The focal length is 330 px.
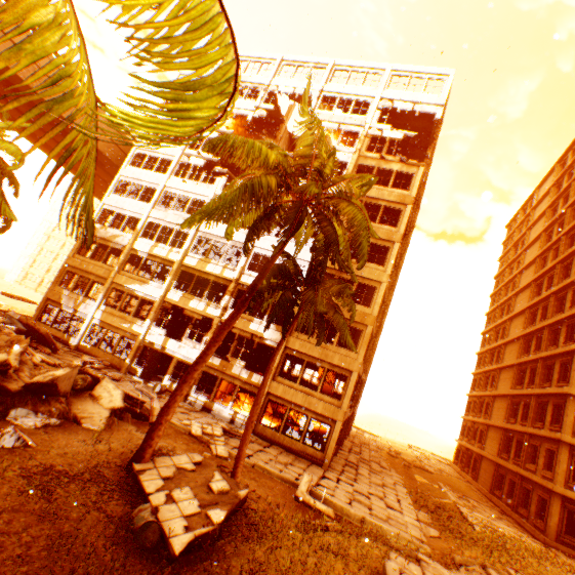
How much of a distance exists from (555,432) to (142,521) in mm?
26752

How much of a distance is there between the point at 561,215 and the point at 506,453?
23396mm

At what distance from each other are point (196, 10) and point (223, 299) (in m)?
22.2

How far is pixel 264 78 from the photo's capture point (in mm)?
29507

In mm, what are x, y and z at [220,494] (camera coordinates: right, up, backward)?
(-1838, -5750, -9317)

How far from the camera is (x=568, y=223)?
2938 centimetres

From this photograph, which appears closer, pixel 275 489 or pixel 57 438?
pixel 57 438

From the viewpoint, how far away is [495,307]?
143ft

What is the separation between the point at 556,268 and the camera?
2871 centimetres

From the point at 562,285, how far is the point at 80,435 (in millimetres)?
33641

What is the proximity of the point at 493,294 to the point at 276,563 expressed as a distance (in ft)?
164

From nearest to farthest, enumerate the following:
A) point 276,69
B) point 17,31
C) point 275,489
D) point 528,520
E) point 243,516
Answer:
point 17,31, point 243,516, point 275,489, point 528,520, point 276,69

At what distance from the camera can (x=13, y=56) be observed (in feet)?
10.9

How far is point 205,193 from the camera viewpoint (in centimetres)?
2692

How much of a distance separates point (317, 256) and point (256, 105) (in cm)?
2149

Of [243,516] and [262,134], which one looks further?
[262,134]

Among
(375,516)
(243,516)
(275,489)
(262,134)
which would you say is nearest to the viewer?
(243,516)

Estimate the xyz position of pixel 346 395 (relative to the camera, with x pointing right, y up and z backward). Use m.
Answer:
(3.59, -6.40, -19.60)

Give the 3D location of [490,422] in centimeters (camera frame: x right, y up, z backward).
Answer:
(2083, -1379, -3300)

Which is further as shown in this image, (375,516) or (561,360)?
(561,360)

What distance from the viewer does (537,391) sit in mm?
25348

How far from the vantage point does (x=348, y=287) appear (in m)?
10.7

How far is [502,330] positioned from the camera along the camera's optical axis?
3890 cm
